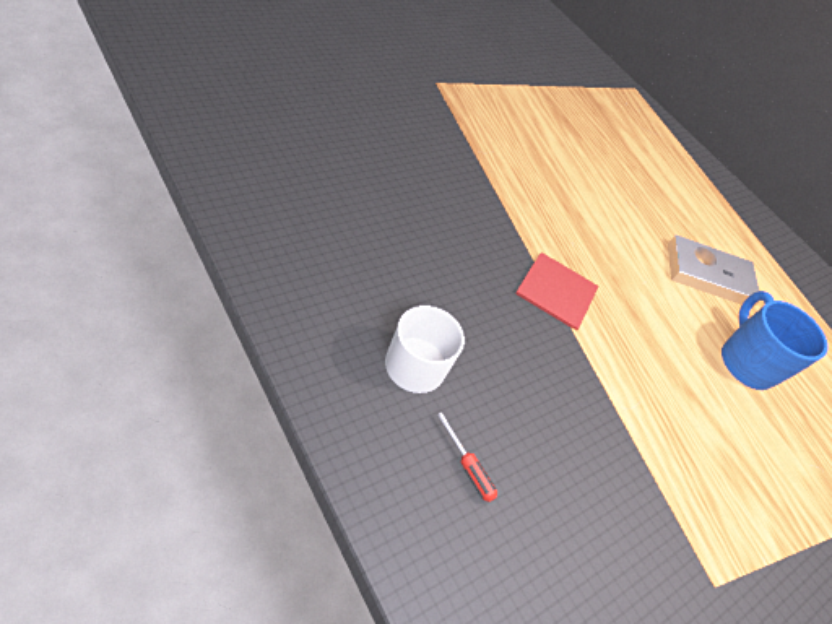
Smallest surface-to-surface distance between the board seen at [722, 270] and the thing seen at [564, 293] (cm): 10
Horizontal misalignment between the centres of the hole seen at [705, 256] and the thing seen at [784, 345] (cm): 14
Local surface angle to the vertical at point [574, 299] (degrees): 90
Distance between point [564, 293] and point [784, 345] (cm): 21
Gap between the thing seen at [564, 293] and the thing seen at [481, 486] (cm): 17
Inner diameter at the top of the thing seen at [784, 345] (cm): 6
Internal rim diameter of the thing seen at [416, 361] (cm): 5
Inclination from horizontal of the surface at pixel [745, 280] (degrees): 0
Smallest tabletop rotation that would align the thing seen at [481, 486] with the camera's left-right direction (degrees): 59
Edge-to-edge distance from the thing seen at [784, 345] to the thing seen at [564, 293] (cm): 14
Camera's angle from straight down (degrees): 39
